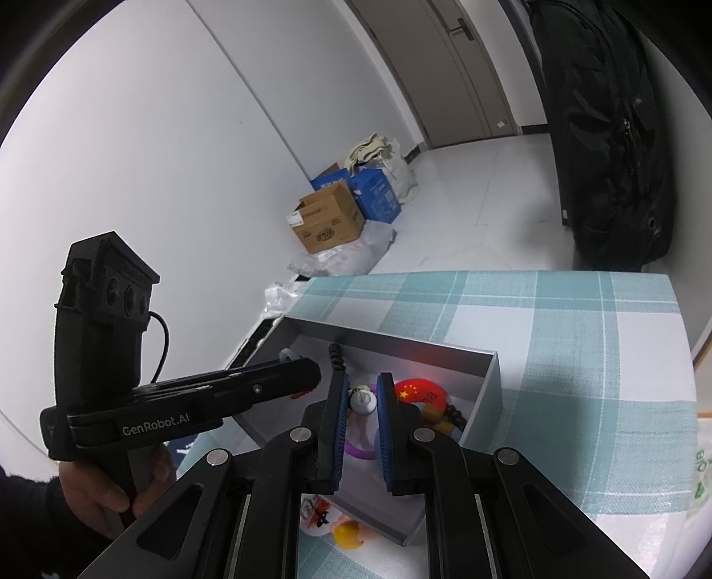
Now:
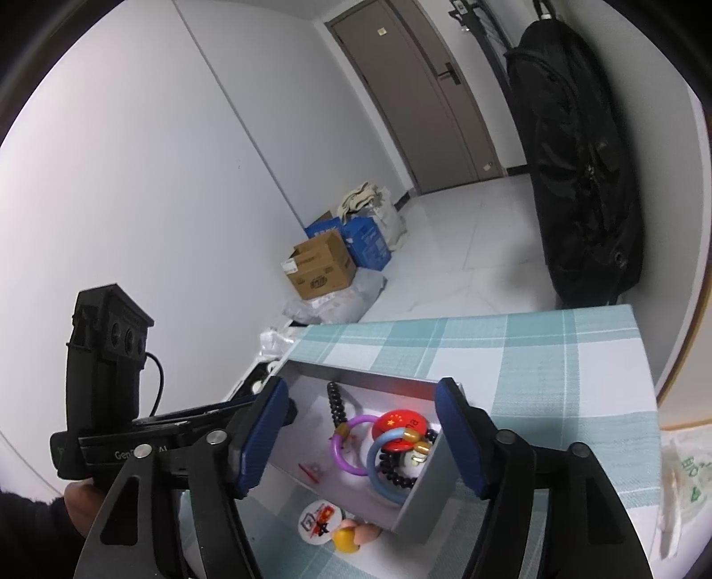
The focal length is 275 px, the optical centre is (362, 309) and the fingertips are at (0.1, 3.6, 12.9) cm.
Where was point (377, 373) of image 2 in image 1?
[387, 334]
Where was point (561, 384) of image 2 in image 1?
[599, 358]
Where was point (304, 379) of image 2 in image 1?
[303, 340]
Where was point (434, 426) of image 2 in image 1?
[453, 401]
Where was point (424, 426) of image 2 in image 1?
[443, 400]
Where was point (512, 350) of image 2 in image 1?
[543, 313]
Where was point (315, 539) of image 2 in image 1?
[313, 530]
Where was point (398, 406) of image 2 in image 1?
[413, 374]
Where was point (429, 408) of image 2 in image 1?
[449, 378]
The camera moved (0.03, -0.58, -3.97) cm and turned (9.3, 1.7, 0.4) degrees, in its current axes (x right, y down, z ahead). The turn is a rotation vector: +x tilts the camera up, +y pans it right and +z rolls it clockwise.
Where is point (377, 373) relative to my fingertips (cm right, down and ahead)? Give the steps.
In image 1: (387, 334)
Lens distortion: small
Corrected for the turn = (387, 334) rotated by (-9.3, -1.7, -0.4) degrees = (380, 380)
Disparity in y = 380 − 373 = 7 px, too small to triangulate
Estimated depth ≈ 19.8 cm
Right of the camera ≈ 1.1 cm
Down from the camera ≈ 4.8 cm
From the fingertips = (right, down, depth) − fingertips = (1.1, 4.8, 19.8) − (0.1, 3.6, 12.9) = (1.0, 1.2, 6.9) cm
Between the fingers? no
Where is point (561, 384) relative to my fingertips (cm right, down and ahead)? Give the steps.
In image 1: (599, 358)
Lens distortion: too large to triangulate
Estimated depth ≈ 17.1 cm
Right of the camera ≈ 15.9 cm
Down from the camera ≈ 6.0 cm
From the fingertips = (right, down, depth) − fingertips = (15.9, 6.0, 17.1) − (0.1, 3.6, 12.9) = (15.8, 2.4, 4.2) cm
Between the fingers? no
